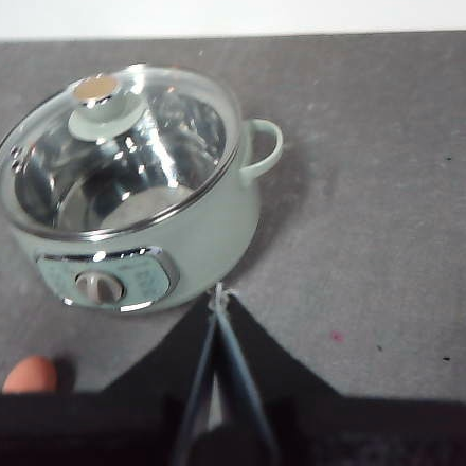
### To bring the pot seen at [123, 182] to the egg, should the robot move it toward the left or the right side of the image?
left

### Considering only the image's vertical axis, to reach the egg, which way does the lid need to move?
down

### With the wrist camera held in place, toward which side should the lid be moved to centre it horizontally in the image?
right

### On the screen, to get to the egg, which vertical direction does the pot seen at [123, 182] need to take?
down

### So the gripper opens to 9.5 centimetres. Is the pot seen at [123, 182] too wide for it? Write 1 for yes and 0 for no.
1

